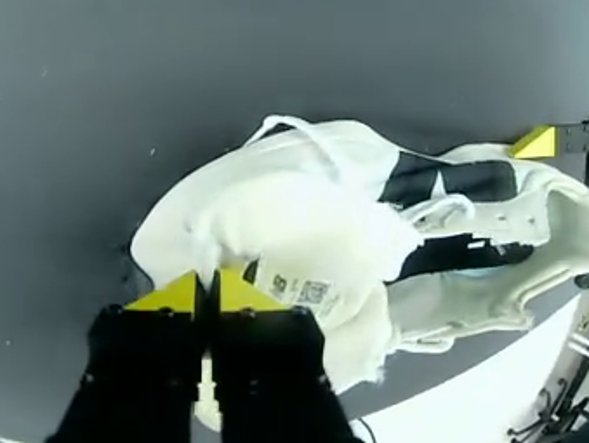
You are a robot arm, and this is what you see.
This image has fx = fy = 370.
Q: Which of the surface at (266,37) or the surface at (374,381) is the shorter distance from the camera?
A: surface at (266,37)
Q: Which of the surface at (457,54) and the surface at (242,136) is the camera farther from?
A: surface at (457,54)
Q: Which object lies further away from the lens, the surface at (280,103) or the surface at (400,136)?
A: surface at (400,136)
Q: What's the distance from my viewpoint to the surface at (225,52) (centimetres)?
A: 17.7
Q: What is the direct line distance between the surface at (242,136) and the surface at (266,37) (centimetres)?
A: 5.7
